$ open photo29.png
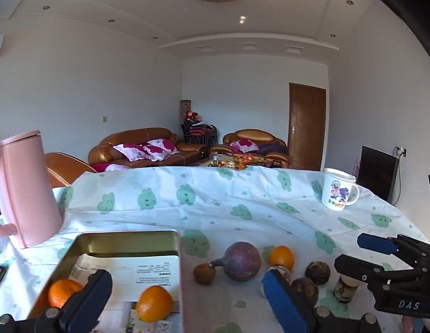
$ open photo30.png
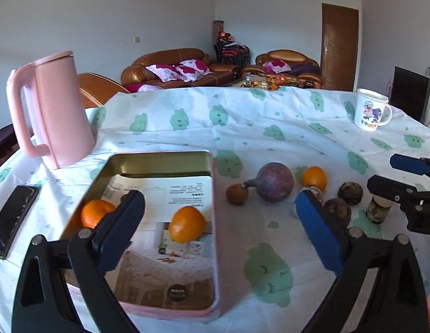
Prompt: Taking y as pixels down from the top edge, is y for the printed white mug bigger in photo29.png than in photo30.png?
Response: yes

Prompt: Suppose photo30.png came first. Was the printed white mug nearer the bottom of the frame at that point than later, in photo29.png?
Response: no

